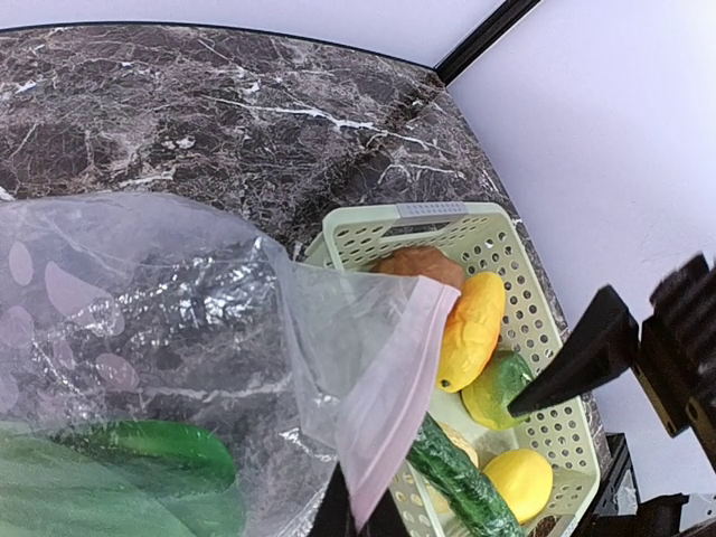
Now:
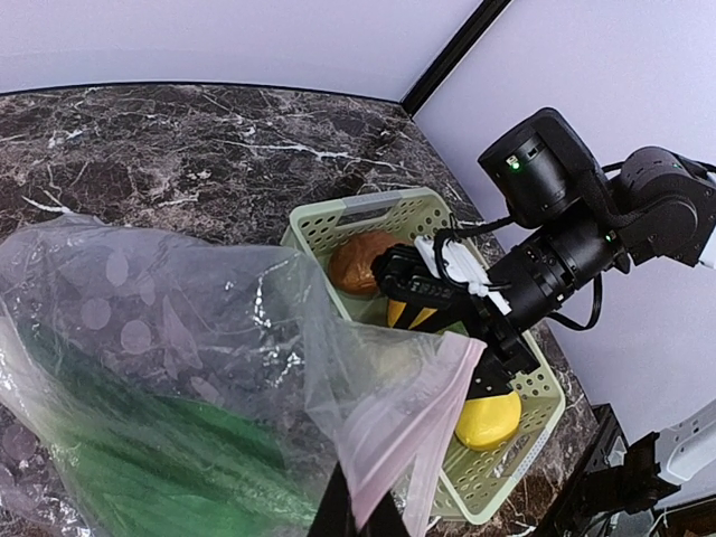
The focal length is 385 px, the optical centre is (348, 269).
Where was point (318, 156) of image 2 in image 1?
[336, 124]
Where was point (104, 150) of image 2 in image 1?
[59, 108]
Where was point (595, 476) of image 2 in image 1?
[605, 522]
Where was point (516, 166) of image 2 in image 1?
moved
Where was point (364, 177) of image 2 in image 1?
[390, 156]
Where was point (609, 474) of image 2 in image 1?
[620, 525]
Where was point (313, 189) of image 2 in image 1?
[327, 168]
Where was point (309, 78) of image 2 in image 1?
[332, 29]
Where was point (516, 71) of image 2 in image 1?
[573, 50]
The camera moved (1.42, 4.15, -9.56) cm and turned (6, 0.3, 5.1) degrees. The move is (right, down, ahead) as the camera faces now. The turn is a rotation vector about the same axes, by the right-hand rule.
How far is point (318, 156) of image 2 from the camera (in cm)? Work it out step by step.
Same point in image 1: (336, 124)
Lens distortion: too large to triangulate
Depth by eye ≈ 49.6 cm
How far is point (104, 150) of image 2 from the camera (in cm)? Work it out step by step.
Same point in image 1: (59, 108)
Lens distortion: too large to triangulate
Depth by eye ≈ 33.4 cm
